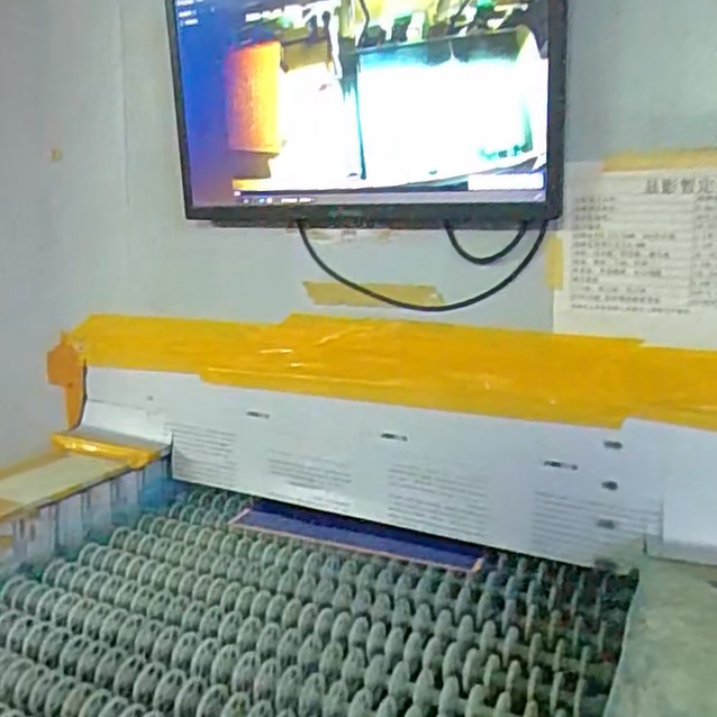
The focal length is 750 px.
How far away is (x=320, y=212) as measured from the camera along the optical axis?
0.98 metres

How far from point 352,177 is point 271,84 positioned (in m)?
0.17

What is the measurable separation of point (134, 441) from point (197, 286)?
0.897 ft

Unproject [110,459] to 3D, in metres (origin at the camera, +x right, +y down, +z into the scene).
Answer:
(-0.377, 0.153, 1.122)

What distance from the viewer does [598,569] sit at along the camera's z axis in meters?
0.90

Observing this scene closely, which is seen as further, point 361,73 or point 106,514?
point 106,514

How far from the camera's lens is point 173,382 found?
1176mm

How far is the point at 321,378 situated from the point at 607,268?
1.326 feet

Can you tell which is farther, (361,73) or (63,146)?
(63,146)

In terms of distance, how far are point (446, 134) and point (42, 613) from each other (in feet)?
2.34

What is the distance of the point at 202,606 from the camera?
84.4cm

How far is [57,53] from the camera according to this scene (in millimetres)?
1267

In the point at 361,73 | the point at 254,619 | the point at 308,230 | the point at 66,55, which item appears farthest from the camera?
the point at 66,55

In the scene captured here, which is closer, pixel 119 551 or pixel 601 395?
pixel 601 395

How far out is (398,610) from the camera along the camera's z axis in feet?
2.76

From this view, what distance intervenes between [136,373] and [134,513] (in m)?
0.23

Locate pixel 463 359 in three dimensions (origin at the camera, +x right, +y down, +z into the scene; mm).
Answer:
(131, 0, 943)

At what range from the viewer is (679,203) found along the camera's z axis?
0.81m

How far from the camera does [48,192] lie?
1.33m

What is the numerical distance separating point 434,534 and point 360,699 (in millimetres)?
330

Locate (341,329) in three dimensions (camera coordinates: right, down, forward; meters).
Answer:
(-0.024, -0.040, 1.022)

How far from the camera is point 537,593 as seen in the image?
0.88 meters

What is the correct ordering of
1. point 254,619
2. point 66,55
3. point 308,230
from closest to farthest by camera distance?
point 254,619, point 308,230, point 66,55
